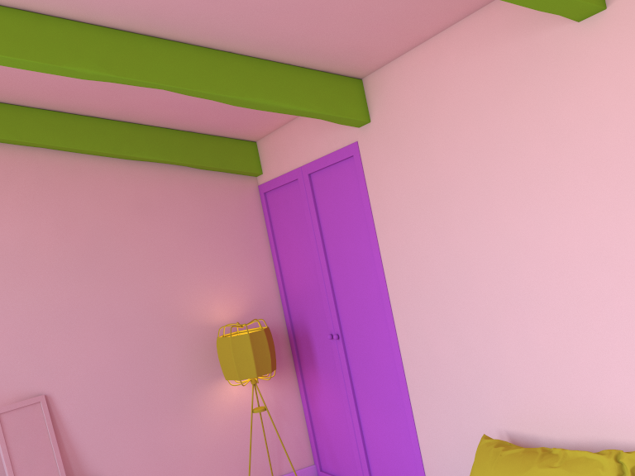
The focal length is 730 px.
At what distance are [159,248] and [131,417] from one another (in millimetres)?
1358

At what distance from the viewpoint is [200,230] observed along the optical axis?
6.06m

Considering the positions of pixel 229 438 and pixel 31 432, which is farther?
pixel 229 438

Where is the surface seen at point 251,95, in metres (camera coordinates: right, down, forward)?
(-0.39, -0.84, 4.34)

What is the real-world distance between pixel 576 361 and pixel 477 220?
0.90 m

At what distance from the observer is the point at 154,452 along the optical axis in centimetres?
567

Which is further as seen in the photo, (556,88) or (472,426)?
(472,426)

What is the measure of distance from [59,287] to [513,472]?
3.59 m

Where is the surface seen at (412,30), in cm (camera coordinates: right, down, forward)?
(51, -110, 398)

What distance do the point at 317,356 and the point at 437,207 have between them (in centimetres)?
216

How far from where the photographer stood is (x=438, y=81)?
13.4 ft

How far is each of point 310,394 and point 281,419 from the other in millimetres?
331

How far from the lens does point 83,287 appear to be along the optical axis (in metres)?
5.56

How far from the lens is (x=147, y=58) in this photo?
4.06m

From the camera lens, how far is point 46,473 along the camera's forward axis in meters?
5.16

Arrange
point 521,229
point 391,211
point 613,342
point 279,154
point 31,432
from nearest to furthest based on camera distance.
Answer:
1. point 613,342
2. point 521,229
3. point 391,211
4. point 31,432
5. point 279,154

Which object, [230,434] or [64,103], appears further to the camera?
[230,434]

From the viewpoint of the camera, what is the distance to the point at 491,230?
3.90 m

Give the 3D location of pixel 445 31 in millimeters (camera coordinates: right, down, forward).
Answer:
(673, -1090, 3962)

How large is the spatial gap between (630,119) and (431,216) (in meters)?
1.43

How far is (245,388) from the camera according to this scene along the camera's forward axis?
6083mm

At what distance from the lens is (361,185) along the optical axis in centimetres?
491

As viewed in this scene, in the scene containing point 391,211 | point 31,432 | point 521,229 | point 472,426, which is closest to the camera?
point 521,229
